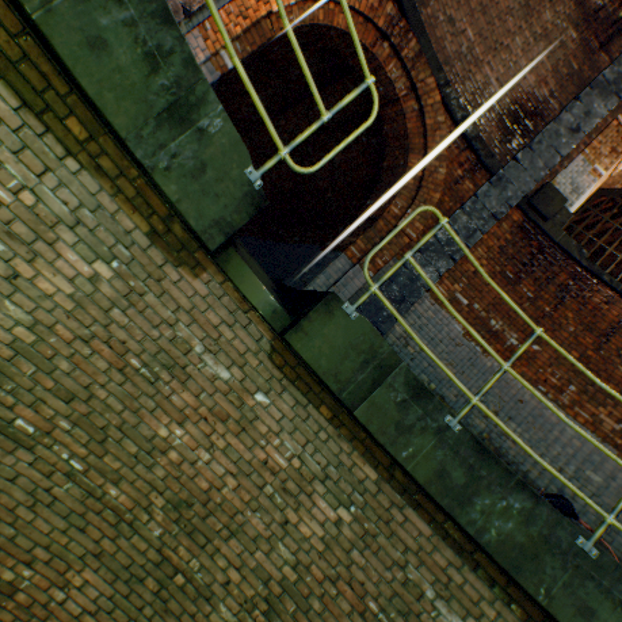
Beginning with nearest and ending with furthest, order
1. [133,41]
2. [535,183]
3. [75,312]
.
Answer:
[133,41] → [75,312] → [535,183]

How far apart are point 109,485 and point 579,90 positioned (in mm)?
10655

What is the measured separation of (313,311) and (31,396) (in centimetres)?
235

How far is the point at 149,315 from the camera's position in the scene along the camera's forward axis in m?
3.63

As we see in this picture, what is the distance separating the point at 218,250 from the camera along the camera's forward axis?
3.64m

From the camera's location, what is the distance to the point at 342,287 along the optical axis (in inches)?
295

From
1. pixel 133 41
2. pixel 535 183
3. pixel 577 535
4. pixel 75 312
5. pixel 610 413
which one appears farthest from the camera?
pixel 535 183

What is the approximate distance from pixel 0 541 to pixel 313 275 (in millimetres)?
5507

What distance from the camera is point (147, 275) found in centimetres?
354

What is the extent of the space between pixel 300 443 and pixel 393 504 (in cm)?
108

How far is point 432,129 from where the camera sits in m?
7.87

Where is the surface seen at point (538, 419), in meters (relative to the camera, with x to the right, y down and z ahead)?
(3.86, 1.85, 7.24)

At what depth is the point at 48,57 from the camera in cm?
264

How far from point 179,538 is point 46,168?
3.22m

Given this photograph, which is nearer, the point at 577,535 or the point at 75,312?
the point at 75,312

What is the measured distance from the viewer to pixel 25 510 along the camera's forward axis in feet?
11.5

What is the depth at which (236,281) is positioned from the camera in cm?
377

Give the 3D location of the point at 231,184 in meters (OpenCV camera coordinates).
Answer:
(-0.60, -0.94, 3.31)

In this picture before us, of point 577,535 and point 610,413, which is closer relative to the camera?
point 577,535

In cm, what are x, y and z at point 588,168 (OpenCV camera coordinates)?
(544, -277, 856)

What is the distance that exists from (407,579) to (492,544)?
2.86 feet

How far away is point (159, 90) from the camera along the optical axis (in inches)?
110

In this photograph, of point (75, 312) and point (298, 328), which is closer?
point (75, 312)
